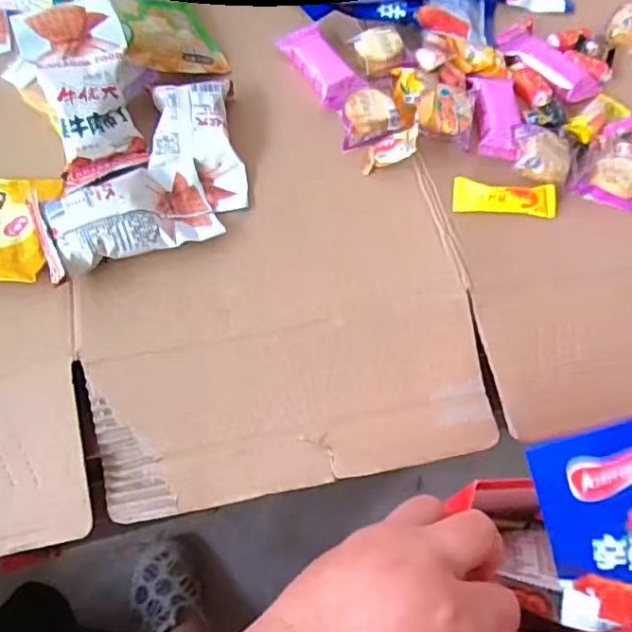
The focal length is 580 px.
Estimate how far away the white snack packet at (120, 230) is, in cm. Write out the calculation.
Edge pixels: (41, 242), (204, 195)
Real size ≈ 12.7 cm
Apparent size = √((204 − 41)² + (242 − 195)²) = 170 px
Distance = focal length × real size ÷ apparent size = 580 × 12.7 ÷ 170 = 43.3 cm
